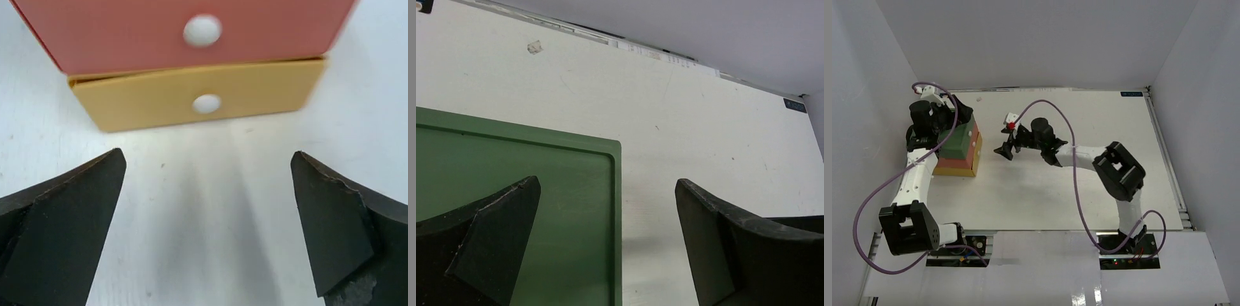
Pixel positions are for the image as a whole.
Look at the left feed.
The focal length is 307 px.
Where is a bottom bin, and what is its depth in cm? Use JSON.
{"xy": [142, 100], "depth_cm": 22.9}
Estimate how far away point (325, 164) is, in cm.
26.6
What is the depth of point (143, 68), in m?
0.20
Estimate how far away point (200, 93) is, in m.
0.23
